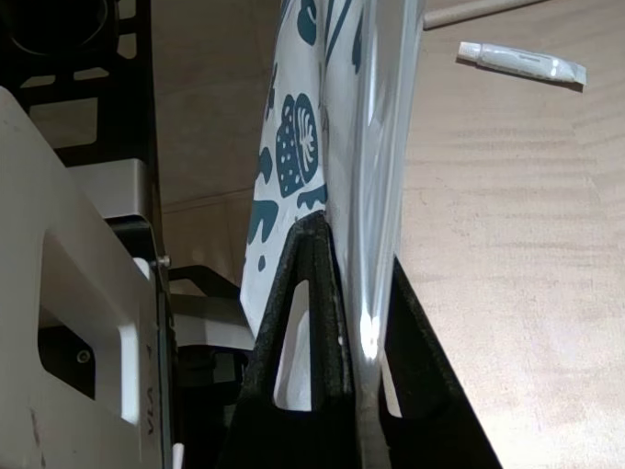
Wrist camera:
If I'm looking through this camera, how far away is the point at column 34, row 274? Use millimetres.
about 226 mm
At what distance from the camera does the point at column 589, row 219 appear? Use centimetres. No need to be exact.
about 31 cm
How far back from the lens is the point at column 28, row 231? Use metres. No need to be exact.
about 0.23 m
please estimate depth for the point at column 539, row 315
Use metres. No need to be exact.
about 0.29 m
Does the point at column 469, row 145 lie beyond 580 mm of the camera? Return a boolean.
false
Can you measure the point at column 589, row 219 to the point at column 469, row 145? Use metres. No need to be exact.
about 0.07 m
